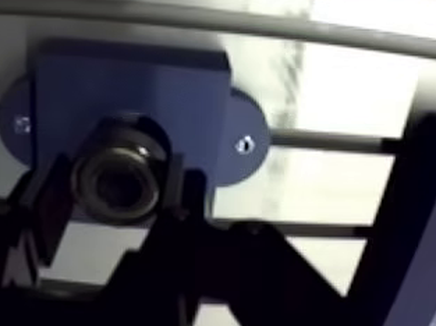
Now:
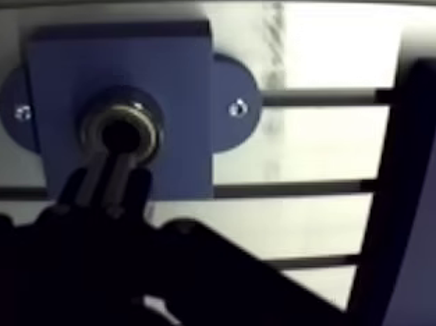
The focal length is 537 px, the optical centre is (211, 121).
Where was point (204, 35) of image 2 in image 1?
[223, 69]
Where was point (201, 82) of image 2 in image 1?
[214, 117]
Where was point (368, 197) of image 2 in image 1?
[361, 243]
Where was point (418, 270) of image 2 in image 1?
[401, 318]
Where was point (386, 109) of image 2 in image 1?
[391, 159]
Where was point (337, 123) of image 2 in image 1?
[341, 168]
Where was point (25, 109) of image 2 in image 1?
[25, 121]
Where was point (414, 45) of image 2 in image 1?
[427, 98]
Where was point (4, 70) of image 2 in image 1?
[7, 78]
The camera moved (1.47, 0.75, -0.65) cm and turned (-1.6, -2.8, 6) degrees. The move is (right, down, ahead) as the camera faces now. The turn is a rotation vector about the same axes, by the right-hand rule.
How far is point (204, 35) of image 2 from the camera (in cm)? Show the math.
In image 1: (223, 69)
Lens distortion: small
With the camera's turn undone = (223, 69) rotated by (1.6, 2.8, -6) degrees = (243, 51)
Parallax in x = 243 - 204 = 39 px
Pixels from centre = 243 - 211 = 32 px
Depth = (focal length · move right - pixels from centre · move ahead) / parallax = (537 · 1.47 - 32 · (-0.65)) / 39 = (789.39 - (-20.8)) / 39 = 810.19 / 39 = 20.8 cm
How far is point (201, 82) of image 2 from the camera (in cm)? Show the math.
In image 1: (214, 117)
Lens distortion: small
With the camera's turn undone = (214, 117) rotated by (1.6, 2.8, -6) degrees = (239, 100)
Parallax in x = 239 - 201 = 38 px
Pixels from centre = 239 - 211 = 28 px
Depth = (focal length · move right - pixels from centre · move ahead) / parallax = (537 · 1.47 - 28 · (-0.65)) / 38 = (789.39 - (-18.2)) / 38 = 807.59 / 38 = 21.3 cm
